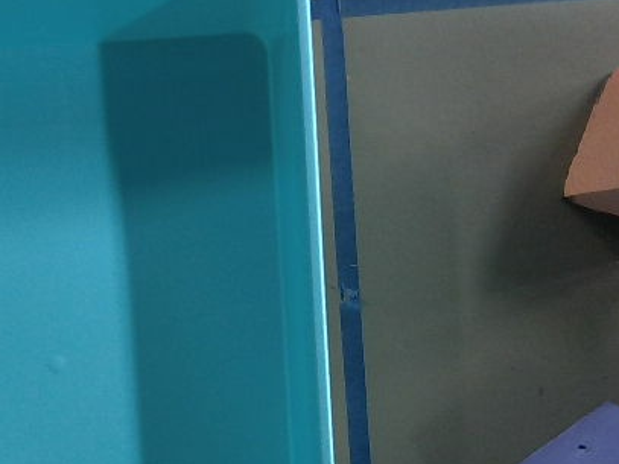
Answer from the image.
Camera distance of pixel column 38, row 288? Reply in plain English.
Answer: The estimated depth of pixel column 38, row 288 from the camera is 32.4 cm.
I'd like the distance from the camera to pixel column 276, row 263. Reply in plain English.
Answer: The image puts pixel column 276, row 263 at a depth of 33.3 cm.
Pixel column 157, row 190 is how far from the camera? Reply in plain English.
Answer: Relative to the camera, pixel column 157, row 190 sits at a depth of 32.8 cm.
